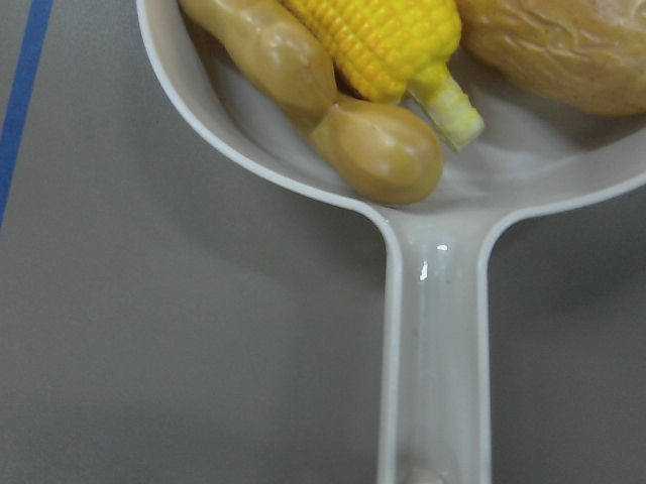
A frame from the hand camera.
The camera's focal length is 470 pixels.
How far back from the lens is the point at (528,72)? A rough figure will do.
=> 7 inches
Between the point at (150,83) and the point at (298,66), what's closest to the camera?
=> the point at (298,66)
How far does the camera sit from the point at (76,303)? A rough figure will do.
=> 9 inches
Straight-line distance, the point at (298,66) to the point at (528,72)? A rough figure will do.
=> 4 inches
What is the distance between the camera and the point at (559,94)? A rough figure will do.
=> 7 inches
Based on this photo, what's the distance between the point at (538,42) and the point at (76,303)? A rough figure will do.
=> 9 inches
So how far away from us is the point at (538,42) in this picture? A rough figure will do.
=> 7 inches
